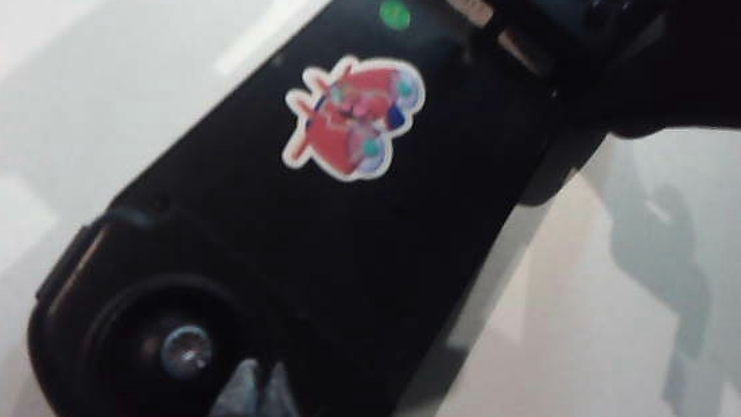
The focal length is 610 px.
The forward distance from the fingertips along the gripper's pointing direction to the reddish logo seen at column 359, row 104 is 9.2 centimeters.
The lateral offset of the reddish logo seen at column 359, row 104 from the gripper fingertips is 1.9 centimeters to the right.
